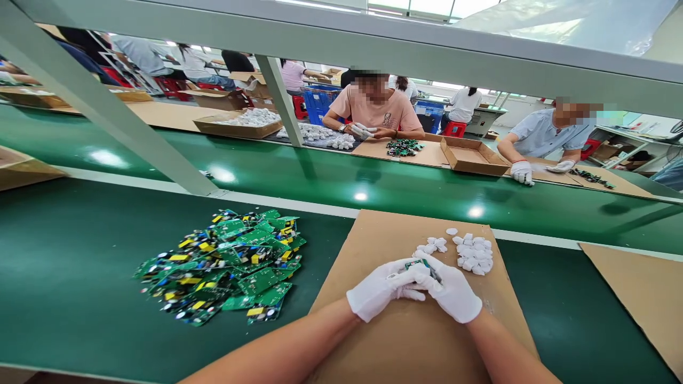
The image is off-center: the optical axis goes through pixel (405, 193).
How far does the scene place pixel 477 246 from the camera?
0.372 m

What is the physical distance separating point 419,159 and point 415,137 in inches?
13.37

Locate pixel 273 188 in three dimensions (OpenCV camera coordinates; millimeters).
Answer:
(-887, -47, 1115)

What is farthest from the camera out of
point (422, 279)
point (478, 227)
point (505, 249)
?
point (478, 227)

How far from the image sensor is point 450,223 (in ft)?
1.530

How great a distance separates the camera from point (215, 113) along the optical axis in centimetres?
84.5

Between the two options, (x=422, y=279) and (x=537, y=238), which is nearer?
(x=422, y=279)

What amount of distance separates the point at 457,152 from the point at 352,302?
106.7 centimetres

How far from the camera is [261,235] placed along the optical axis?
321mm

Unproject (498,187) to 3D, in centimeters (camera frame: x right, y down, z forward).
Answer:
(45.3, -4.3, 80.7)

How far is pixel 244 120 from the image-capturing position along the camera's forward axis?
32.43 inches

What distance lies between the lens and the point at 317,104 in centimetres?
270.5

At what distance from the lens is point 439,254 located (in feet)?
1.281

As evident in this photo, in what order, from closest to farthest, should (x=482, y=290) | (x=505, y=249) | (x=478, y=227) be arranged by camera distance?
(x=482, y=290), (x=505, y=249), (x=478, y=227)

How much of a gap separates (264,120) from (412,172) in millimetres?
901

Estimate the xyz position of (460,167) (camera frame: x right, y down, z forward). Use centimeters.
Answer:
(24.4, -15.4, 73.5)

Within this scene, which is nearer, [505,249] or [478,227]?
[505,249]

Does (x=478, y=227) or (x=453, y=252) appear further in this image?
(x=478, y=227)

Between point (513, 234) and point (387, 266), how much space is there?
0.396 meters

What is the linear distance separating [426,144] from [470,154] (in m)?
0.283

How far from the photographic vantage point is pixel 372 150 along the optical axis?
2.661ft

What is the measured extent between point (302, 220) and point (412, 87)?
3.173 metres

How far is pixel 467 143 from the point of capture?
3.381 ft
